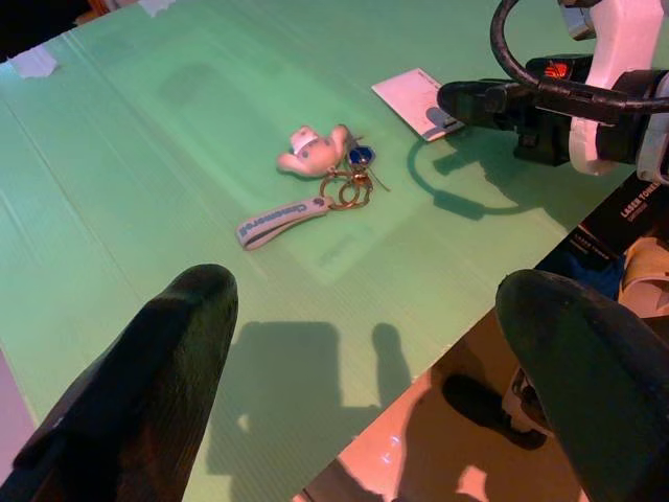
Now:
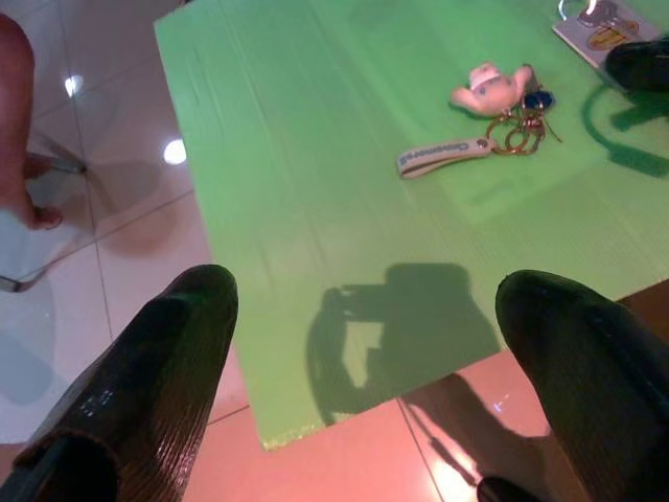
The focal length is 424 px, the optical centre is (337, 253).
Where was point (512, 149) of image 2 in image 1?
[347, 203]
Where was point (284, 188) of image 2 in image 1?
[109, 286]
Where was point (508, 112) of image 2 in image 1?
[334, 170]
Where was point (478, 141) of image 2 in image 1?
[314, 201]
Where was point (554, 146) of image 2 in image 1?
[384, 196]
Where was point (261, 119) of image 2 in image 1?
[69, 211]
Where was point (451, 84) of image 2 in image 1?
[275, 150]
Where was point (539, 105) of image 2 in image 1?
[362, 159]
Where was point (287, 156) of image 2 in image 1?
[108, 248]
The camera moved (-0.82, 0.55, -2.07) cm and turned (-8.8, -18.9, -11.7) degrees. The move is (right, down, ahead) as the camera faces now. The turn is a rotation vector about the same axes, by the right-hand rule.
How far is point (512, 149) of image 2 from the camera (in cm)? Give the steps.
In image 1: (347, 203)
Lens distortion: small
With the camera's turn undone = (347, 203) rotated by (8.8, 18.9, 11.7) degrees = (514, 148)
Disparity in x = 514 - 512 = 2 px, too small to triangulate
Depth: about 29.1 cm
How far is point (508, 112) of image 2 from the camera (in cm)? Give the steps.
In image 1: (334, 170)
Lens distortion: small
With the camera's turn undone = (334, 170) rotated by (8.8, 18.9, 11.7) degrees = (508, 109)
Disparity in y = 109 - 112 = -3 px, too small to triangulate
Depth: about 29.5 cm
